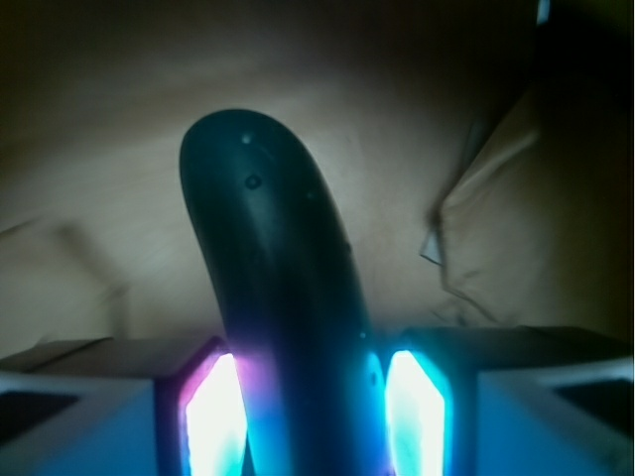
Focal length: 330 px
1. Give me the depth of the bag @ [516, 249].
4.2 inches
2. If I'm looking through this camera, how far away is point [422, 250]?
4.1 inches
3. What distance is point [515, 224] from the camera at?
4.1 inches
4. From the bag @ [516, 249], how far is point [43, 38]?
6.3 inches
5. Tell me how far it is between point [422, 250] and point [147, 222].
3.4 inches
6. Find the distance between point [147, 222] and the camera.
3.8 inches
